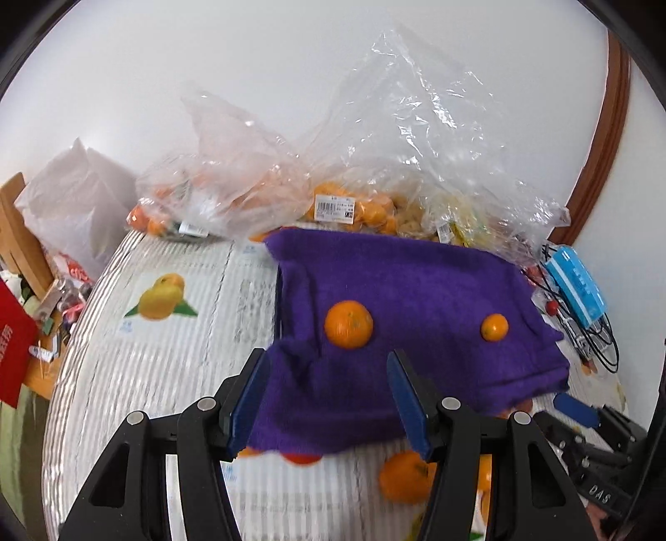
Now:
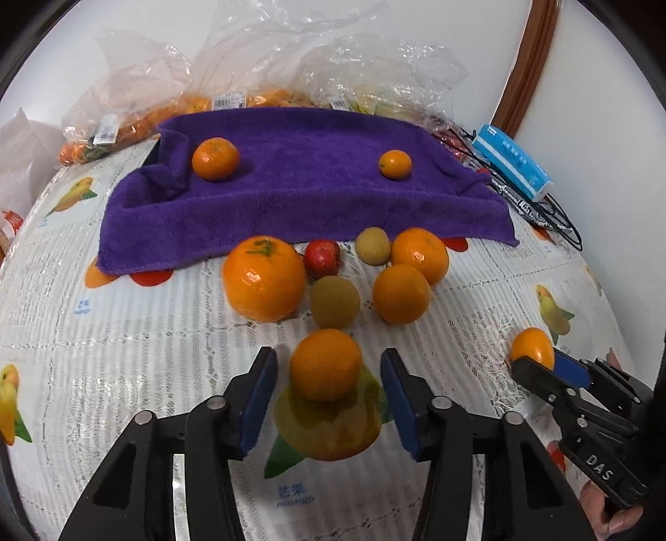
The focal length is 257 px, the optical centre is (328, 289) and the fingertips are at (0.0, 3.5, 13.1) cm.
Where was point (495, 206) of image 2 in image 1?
[562, 372]
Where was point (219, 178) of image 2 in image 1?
[354, 348]
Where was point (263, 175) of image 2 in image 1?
[389, 342]
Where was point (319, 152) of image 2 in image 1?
[430, 305]
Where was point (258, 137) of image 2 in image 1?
[372, 272]
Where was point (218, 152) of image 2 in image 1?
[359, 327]
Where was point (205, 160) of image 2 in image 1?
[341, 330]
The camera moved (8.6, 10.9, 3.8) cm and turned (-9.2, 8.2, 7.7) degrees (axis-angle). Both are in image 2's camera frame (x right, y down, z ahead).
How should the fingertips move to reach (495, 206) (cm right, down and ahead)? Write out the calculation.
In image 1: (562, 372)
Lens distortion: too large to triangulate
Depth by eye ≈ 20.1 cm
Right of the camera ≈ 16.3 cm
Down from the camera ≈ -8.1 cm
Offset = (right, down, depth) − fingertips = (16.3, -8.1, 20.1) − (0.0, 3.5, 13.1) = (16.3, -11.6, 7.0) cm
Would closing now pinch that exact spot? no
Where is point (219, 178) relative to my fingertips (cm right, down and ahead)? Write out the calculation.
In image 1: (354, 348)
Lens distortion: too large to triangulate
Depth by eye ≈ 19.0 cm
Right of the camera ≈ -9.2 cm
Down from the camera ≈ -9.4 cm
Offset = (right, down, depth) − fingertips = (-9.2, -9.4, 19.0) − (0.0, 3.5, 13.1) = (-9.2, -12.9, 5.9) cm
Would closing now pinch that exact spot? no
